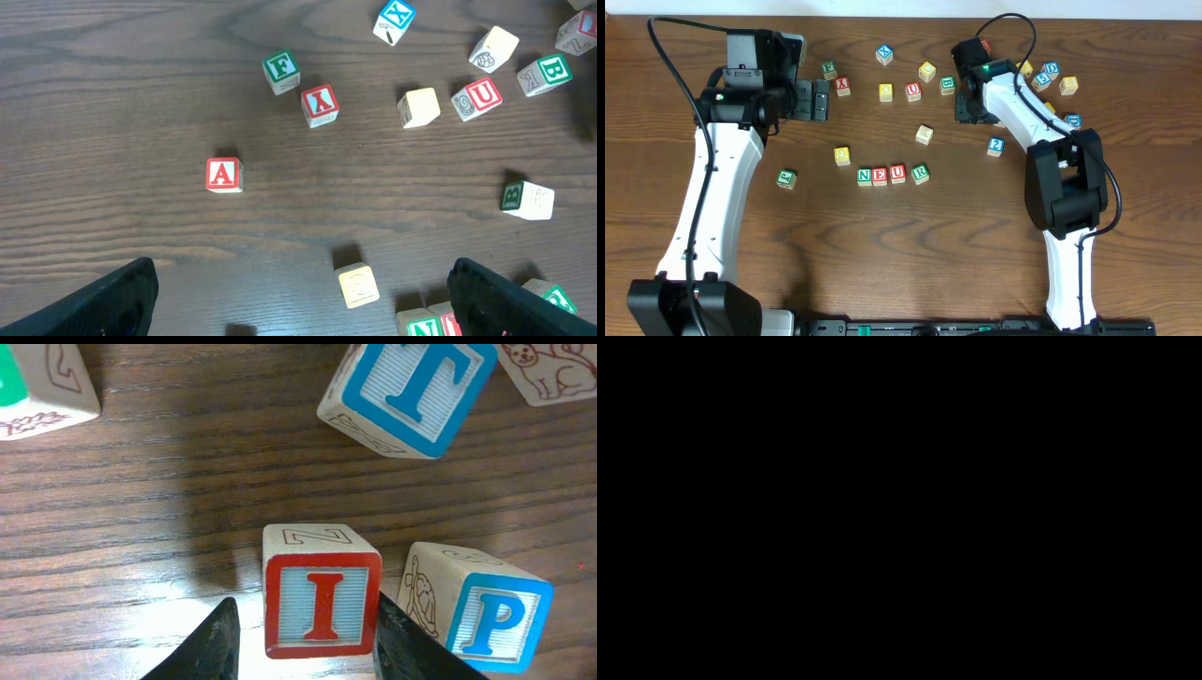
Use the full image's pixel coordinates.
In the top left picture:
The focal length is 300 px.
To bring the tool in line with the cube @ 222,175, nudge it left.
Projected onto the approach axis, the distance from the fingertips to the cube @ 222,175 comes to 184 mm.
